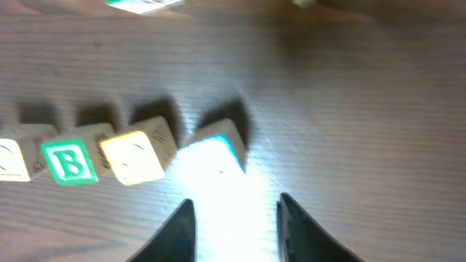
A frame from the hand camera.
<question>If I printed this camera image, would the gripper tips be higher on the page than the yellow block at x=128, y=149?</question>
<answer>No.</answer>
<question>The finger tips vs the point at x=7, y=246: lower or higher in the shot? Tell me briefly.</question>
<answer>The finger tips are higher in the shot.</answer>
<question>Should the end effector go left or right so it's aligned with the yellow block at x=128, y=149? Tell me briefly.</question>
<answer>Compared with the jaws, the yellow block at x=128, y=149 is off to the left.</answer>
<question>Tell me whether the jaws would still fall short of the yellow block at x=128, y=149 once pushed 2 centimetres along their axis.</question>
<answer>Yes.</answer>
